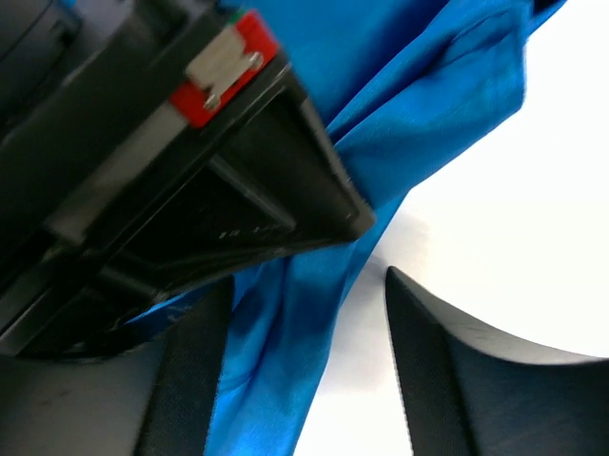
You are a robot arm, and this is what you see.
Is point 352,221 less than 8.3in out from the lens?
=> yes
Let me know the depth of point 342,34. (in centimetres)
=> roughly 12.8cm
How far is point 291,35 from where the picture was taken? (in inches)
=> roughly 5.2in
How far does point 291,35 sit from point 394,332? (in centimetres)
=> roughly 11.4cm
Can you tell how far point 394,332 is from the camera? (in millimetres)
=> roughly 133mm
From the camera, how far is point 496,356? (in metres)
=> roughly 0.065m
